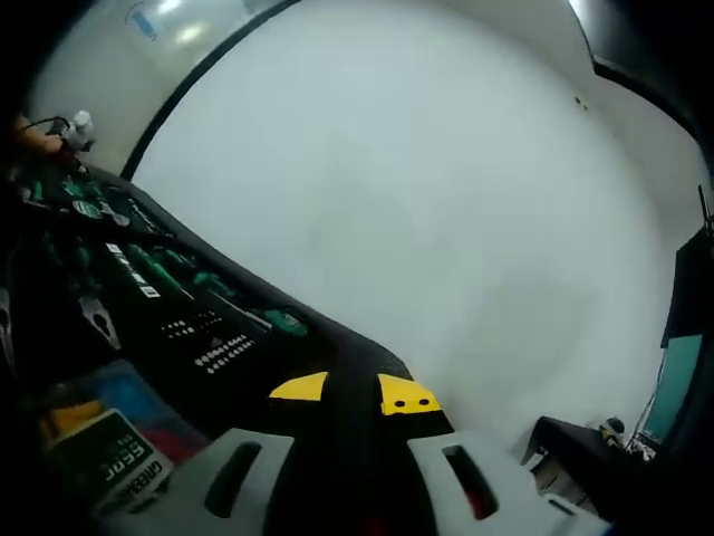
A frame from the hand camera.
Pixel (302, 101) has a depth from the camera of 0.606 m.
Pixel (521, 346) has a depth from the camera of 0.550 m.
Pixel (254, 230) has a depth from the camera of 0.596 m.
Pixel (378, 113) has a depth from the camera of 0.594 m.
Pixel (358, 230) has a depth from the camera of 0.585 m.
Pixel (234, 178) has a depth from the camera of 0.604 m.
